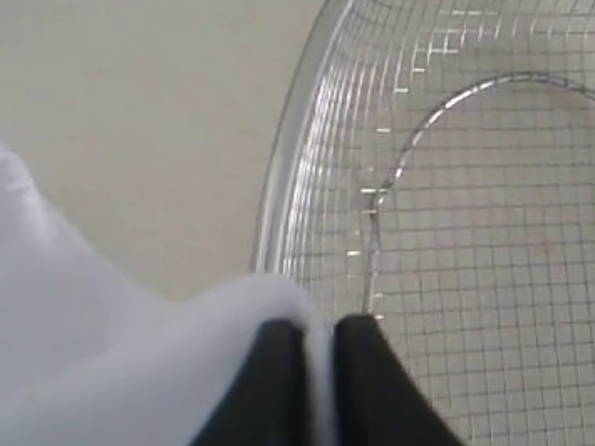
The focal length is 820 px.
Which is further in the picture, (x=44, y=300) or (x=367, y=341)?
(x=44, y=300)

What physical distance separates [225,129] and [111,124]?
33mm

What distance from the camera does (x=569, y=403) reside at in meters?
0.27

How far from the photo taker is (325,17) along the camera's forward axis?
19.6 centimetres

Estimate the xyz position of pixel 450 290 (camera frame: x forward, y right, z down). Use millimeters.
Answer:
(261, 48, 21)

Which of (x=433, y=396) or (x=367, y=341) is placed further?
(x=433, y=396)

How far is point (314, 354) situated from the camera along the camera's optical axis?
0.11 m

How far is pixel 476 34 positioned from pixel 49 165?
0.14 m

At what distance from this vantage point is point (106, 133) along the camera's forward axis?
0.24 m

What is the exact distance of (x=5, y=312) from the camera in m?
0.22

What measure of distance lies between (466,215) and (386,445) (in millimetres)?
188

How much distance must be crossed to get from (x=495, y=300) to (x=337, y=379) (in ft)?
0.57

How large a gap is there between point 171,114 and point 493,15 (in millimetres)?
115

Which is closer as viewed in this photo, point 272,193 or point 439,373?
point 272,193

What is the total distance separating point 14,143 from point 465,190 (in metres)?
0.14

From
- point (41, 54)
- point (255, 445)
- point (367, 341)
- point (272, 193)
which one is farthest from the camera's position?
point (41, 54)

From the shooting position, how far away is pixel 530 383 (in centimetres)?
26.4

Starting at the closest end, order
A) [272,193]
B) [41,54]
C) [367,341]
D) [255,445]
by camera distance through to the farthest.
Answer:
1. [255,445]
2. [367,341]
3. [272,193]
4. [41,54]

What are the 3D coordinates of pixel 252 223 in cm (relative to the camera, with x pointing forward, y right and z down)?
(24.9, -1.4, 0.0)

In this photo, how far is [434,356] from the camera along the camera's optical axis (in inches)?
10.14

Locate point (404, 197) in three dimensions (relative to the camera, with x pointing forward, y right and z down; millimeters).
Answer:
(260, 34, -8)

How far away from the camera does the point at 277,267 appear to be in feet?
0.62

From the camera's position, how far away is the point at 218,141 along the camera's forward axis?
249mm
